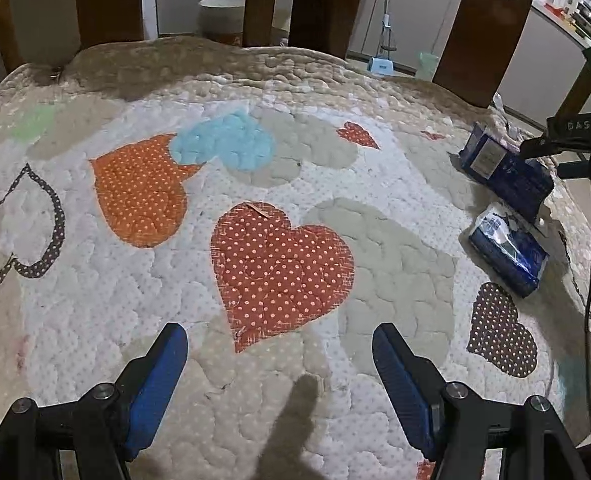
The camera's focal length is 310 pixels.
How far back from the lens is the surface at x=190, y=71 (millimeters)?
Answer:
303
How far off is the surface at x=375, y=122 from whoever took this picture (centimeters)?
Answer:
31.1
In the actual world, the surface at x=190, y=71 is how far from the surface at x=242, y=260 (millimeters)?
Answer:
252
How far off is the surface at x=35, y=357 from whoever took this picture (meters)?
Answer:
0.125
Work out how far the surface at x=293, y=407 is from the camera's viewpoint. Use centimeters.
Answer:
14.3
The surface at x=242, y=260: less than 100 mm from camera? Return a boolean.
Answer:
False
